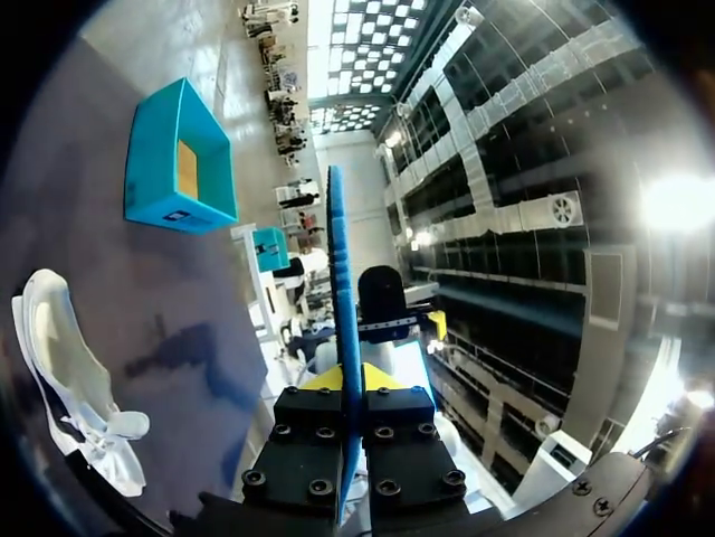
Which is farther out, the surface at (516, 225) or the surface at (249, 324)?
The surface at (516, 225) sits farther back.

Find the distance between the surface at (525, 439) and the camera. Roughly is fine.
4.4 metres.

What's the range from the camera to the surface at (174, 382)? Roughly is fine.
Maybe 0.3 metres.

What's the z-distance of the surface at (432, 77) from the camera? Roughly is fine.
The camera is 5.4 metres from the surface at (432, 77).

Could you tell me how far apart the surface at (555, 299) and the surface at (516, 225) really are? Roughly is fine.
About 2.1 metres apart.

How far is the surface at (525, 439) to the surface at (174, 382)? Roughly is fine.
That's roughly 8.3 metres.

